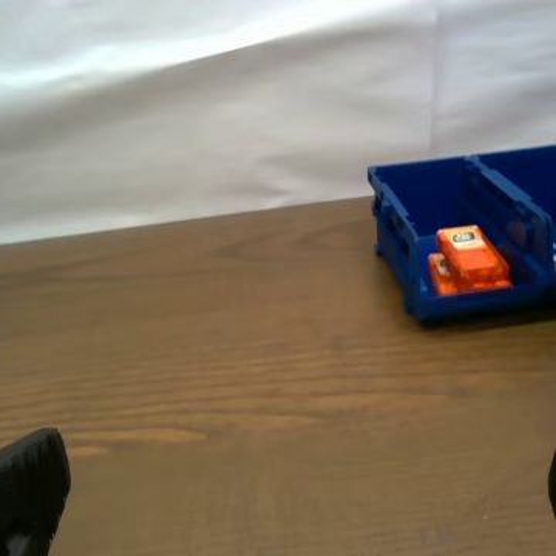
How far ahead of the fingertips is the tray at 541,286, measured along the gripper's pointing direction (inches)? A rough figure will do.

about 10 inches

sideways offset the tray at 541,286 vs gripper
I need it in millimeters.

161 millimeters right

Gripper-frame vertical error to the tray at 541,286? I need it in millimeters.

94 millimeters down

